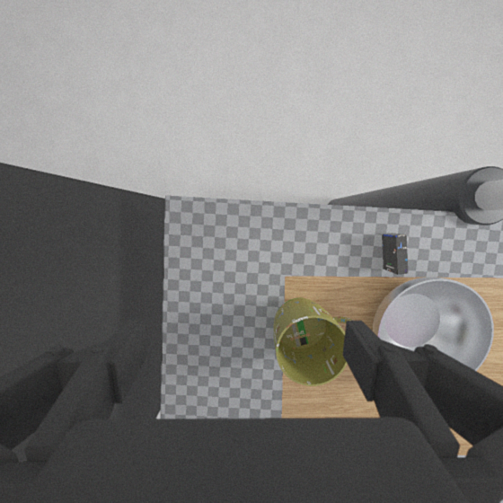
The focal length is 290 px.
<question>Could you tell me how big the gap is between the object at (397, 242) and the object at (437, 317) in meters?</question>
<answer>0.011</answer>
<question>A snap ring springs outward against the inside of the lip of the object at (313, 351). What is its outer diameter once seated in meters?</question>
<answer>0.093</answer>
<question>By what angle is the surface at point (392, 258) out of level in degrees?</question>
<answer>88</answer>
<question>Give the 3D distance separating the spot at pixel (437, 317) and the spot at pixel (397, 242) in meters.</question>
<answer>0.164</answer>
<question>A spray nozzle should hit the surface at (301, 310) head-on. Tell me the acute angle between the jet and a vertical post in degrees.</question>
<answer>89</answer>
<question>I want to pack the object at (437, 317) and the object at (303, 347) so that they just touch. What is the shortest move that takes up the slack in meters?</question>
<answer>0.027</answer>
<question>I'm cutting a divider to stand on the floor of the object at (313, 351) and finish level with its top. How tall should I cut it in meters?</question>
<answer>0.096</answer>
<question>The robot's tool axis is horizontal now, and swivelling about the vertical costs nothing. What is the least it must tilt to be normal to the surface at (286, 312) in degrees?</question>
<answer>3</answer>
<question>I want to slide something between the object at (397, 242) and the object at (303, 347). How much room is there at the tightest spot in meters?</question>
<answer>0.093</answer>
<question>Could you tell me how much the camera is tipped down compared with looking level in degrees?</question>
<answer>83</answer>
